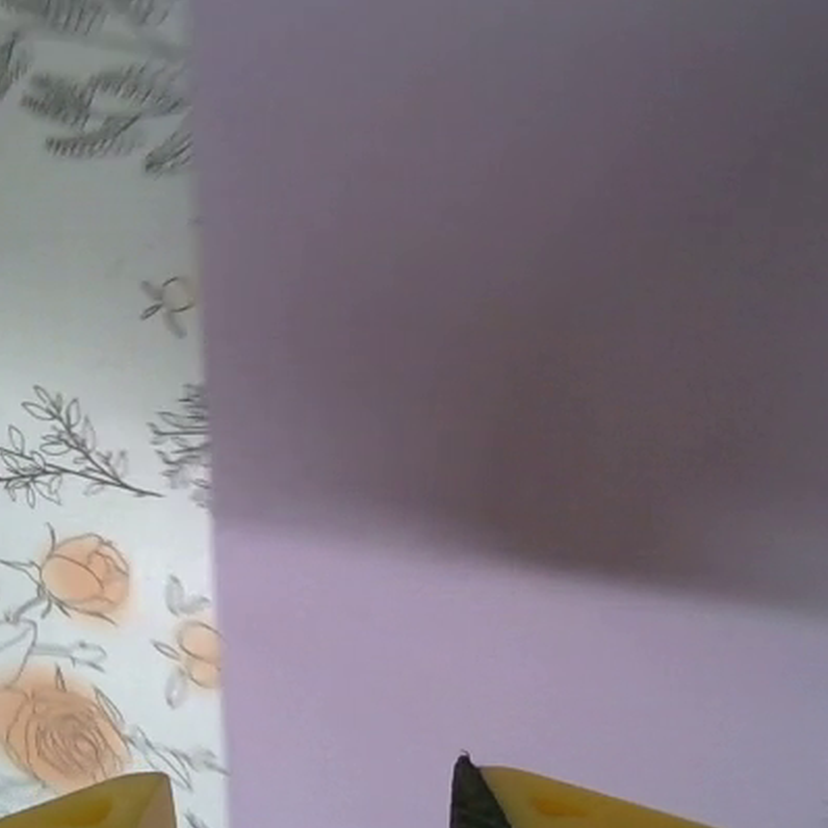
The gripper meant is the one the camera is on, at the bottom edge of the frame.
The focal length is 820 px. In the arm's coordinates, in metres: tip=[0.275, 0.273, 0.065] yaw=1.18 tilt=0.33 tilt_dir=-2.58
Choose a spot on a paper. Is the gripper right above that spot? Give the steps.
Paper: at (533, 623)
Going straight down, the gripper lands at: (398, 624)
Gap right in the image ≈ 0.023 m
Gap up in the image ≈ 0.002 m
Image right, in the arm's axes = (cos(yaw), sin(yaw)) = (cos(1.18), sin(1.18)) = (0.381, 0.925)
Image up, in the arm's axes = (-sin(yaw), cos(yaw)) = (-0.925, 0.381)
Move = gap right · image right + gap up · image up = 0.023 · (0.381, 0.925) + 0.002 · (-0.925, 0.381) = (0.007, 0.022) m
Target = tip + move = (0.275, 0.273) + (0.007, 0.022) = (0.282, 0.295) m
Length of the move = √(0.007² + 0.022²) = 0.023 m
Lined up (within 0.02 m)? 0.023 ≥ 0.02, so no
